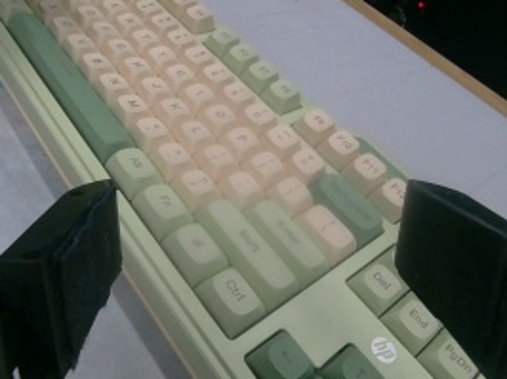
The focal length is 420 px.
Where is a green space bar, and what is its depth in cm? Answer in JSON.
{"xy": [101, 130], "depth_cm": 18.9}
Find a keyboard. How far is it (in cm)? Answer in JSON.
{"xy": [262, 193], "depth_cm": 18.9}
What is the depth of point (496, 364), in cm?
7.2
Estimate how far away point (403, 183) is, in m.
0.205
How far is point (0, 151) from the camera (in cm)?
20.1
